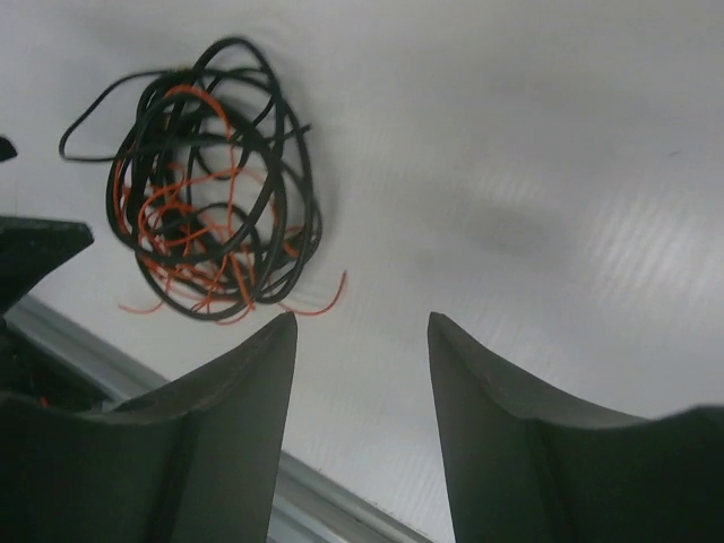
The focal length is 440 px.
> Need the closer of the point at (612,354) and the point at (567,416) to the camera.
the point at (567,416)
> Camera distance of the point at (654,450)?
1.5 inches
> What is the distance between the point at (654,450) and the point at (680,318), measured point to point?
8.3 inches
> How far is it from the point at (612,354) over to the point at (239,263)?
8.7 inches
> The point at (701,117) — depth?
7.6 inches
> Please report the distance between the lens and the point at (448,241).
9.7 inches
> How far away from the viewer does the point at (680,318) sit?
8.2 inches
